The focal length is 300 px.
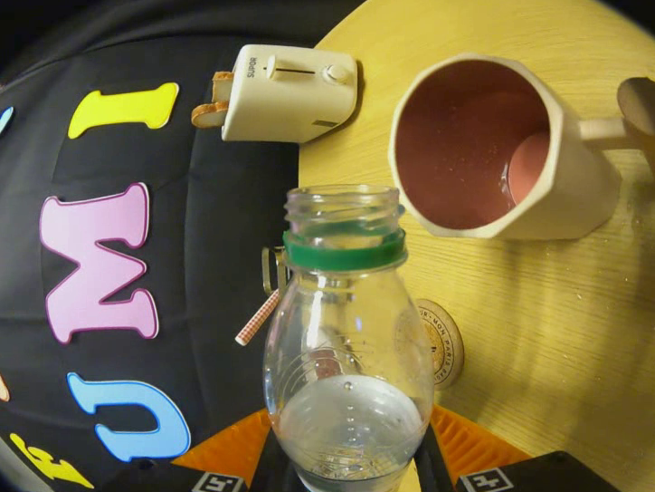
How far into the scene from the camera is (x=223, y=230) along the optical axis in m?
0.604

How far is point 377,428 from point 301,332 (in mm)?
42

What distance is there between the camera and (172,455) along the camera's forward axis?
504mm

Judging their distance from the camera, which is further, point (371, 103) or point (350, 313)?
point (371, 103)

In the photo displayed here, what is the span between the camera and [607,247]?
113mm

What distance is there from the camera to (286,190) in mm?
653

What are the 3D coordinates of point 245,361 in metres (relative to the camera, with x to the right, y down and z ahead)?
(-0.191, 0.292, 0.603)

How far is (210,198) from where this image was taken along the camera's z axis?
0.600 meters

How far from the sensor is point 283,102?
312 millimetres

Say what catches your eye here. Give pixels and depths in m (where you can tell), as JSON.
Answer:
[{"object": "red-and-white checked straw", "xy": [257, 318]}, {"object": "toaster", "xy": [288, 91], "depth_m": 0.300}, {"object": "table", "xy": [583, 338], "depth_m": 0.121}, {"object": "clear bottle", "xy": [348, 347]}, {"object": "cup", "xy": [491, 152], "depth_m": 0.149}]

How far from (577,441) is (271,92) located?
1.514 feet

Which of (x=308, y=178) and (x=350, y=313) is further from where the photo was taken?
(x=308, y=178)

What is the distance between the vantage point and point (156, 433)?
1.653 feet

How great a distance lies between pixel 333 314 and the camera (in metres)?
0.075

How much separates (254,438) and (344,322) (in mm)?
73

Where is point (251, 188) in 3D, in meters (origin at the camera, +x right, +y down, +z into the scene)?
(-0.166, -0.149, 0.629)

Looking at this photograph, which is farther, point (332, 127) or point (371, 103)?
point (332, 127)

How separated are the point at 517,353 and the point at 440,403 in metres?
0.117
